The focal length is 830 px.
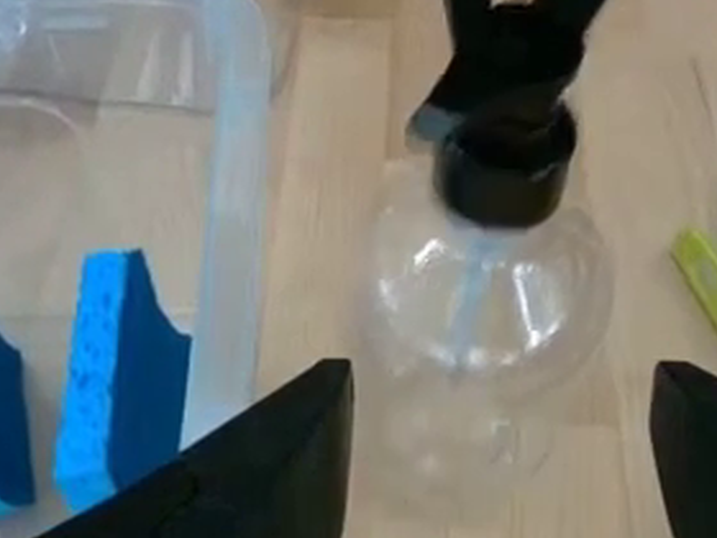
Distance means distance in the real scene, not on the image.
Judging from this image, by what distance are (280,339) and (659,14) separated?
28.6 centimetres

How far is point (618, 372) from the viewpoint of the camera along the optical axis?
327mm

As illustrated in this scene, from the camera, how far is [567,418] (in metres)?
0.315

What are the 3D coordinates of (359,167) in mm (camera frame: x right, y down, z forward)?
(1, -47, 387)

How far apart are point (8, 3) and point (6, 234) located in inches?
6.01

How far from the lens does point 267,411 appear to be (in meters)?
0.089

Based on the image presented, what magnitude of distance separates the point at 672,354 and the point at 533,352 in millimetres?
146

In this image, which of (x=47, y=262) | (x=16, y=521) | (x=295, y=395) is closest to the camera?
(x=295, y=395)

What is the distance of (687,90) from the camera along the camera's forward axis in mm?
416

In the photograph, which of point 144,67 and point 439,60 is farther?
point 439,60

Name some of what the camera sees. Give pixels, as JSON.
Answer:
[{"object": "clear bottle", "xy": [482, 311]}]

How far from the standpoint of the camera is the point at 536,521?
11.57 inches

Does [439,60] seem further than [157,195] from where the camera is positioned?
Yes

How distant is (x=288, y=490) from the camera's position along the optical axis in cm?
7.6

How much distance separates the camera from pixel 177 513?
0.066 m

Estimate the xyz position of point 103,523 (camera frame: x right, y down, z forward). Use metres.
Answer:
(-0.019, 0.020, 0.065)

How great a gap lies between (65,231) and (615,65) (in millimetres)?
283

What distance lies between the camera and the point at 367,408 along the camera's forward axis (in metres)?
0.319
